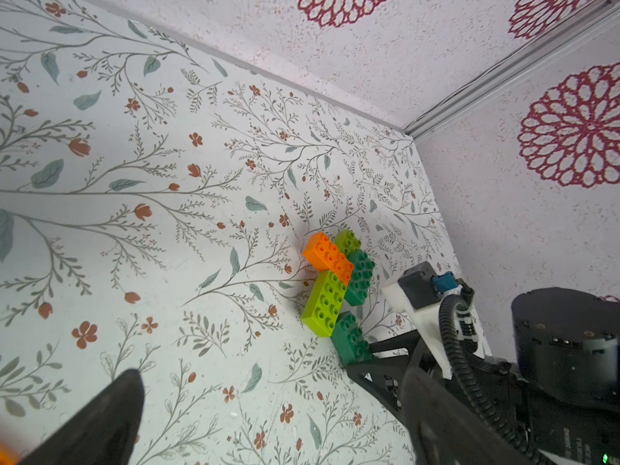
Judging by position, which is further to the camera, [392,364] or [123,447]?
[392,364]

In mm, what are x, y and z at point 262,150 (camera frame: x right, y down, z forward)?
(-68, -106, 377)

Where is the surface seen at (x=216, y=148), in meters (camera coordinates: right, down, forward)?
(-0.115, -0.096, 0.327)

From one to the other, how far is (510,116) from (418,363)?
630 millimetres

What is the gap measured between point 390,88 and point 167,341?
64.1 centimetres

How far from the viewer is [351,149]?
1.786 ft

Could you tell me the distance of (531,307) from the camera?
230 millimetres

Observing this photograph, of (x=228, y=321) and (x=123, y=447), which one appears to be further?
(x=228, y=321)

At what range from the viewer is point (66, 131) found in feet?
0.731

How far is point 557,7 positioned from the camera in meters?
0.560

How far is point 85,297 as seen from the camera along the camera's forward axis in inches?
7.88

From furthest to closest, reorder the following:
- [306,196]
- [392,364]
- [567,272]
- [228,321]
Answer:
[567,272]
[306,196]
[392,364]
[228,321]

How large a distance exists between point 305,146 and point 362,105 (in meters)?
0.267

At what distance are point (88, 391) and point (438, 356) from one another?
0.292 m

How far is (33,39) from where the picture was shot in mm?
225

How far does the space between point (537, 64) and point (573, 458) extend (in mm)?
694

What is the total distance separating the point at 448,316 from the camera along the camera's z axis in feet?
0.825

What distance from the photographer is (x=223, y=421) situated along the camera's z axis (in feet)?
0.798

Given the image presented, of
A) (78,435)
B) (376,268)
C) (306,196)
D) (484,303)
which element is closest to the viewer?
(78,435)

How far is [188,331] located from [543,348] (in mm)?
268

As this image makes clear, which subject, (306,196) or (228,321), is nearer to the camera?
(228,321)

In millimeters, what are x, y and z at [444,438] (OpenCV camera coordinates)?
(34, 50, 79)

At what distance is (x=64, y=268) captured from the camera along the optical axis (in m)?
0.197
